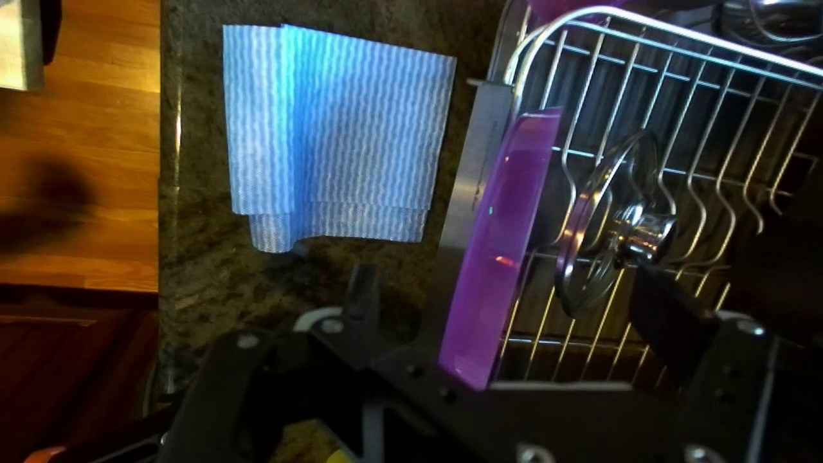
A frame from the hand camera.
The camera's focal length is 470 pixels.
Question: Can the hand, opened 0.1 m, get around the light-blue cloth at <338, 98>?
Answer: No.

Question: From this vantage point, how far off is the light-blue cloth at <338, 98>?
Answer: 36.3 cm.

